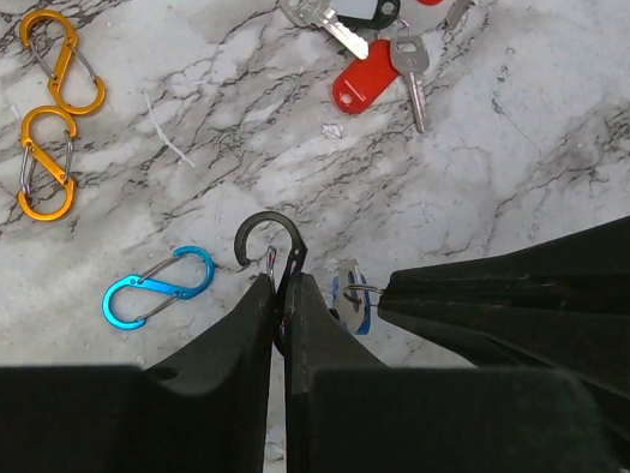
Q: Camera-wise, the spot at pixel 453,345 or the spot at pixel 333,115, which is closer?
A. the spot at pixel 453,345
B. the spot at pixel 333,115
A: A
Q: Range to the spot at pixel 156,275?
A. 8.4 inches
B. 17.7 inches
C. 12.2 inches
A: A
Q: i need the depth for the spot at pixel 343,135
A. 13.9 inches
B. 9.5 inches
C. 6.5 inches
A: B
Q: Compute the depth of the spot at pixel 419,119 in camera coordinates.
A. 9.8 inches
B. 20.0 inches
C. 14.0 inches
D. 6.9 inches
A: A
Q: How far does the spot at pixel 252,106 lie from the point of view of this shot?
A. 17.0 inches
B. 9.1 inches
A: B
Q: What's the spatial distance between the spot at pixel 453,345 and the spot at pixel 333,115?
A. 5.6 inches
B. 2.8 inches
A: A
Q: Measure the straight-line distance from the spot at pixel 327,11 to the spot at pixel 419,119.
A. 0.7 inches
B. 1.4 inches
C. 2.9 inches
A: C
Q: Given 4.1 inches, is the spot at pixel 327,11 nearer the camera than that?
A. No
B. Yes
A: A
